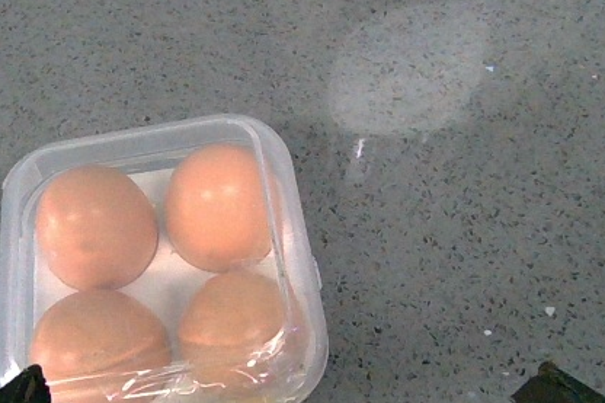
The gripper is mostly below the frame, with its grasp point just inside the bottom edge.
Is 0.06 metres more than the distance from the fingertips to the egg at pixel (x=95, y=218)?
No.

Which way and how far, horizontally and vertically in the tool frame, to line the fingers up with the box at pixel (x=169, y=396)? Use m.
Left: 0.027 metres / down: 0.053 metres.

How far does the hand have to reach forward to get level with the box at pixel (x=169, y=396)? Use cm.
5.5 centimetres.

